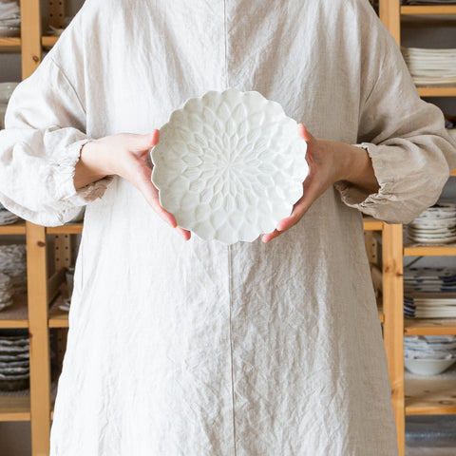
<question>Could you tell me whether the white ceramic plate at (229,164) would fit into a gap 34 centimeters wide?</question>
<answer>yes</answer>
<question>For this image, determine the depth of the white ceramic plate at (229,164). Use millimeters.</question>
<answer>1407</answer>
